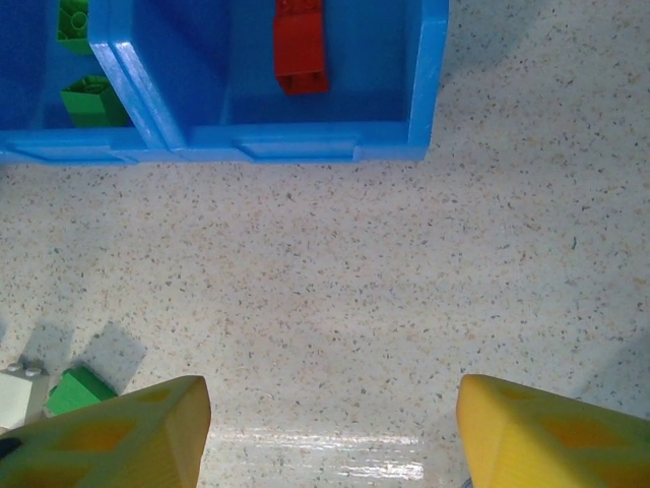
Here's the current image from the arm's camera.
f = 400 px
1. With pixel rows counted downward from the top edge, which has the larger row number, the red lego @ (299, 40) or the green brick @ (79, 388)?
the green brick
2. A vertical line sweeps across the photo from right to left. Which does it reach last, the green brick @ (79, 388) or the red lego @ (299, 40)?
the green brick
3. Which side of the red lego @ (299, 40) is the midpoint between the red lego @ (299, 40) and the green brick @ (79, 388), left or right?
left
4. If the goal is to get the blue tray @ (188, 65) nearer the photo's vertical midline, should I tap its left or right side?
left
